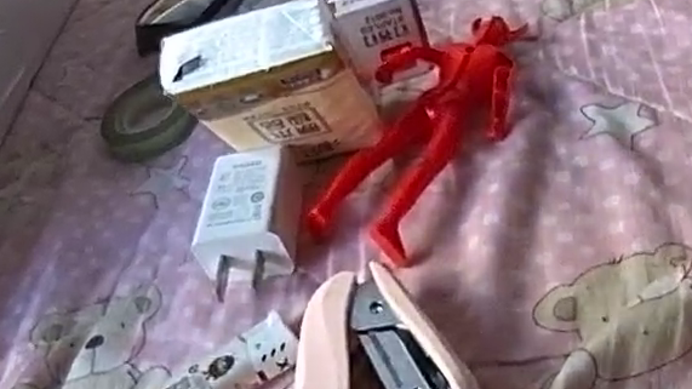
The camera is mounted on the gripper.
**Question:** Find the distance between the pink stapler at column 361, row 320 and the camera. I need it in cm. Just the number.
**Answer:** 20.0

**Question:** gripper aperture needed for the box at column 267, row 79 in cm? Just the number.
**Answer:** 5.2

**Question:** how far apart the pink stapler at column 361, row 320 and the box at column 267, row 79
I need it in cm. Just the number.
**Answer:** 7.6

